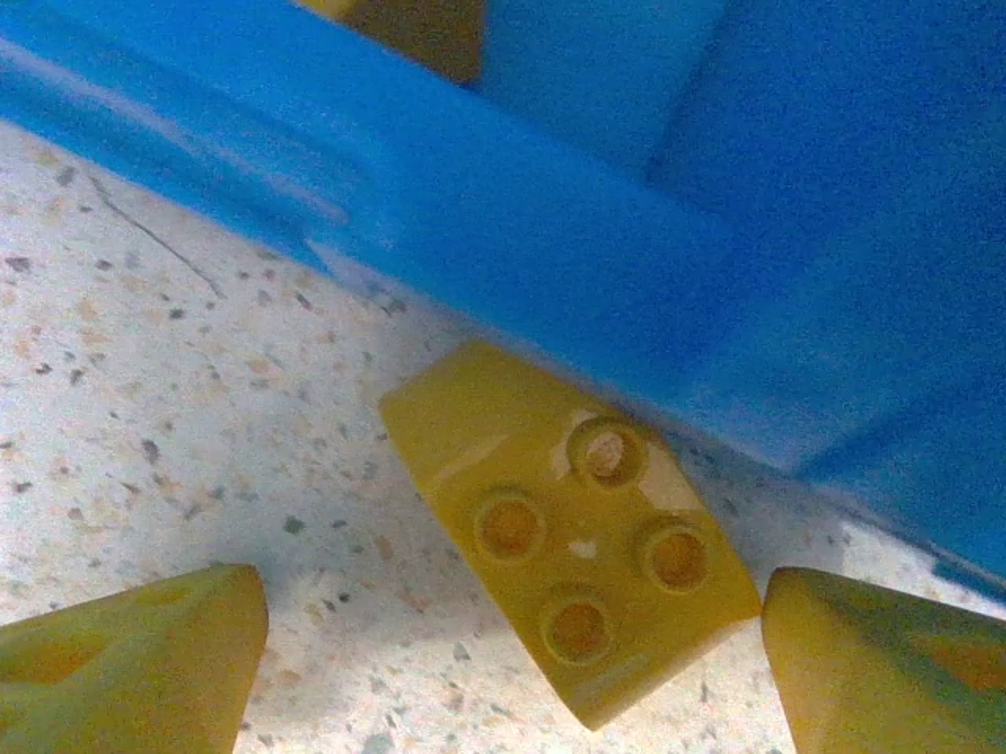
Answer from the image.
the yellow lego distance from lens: 85mm
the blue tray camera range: 46mm
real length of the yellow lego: 55mm
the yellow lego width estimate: 31mm
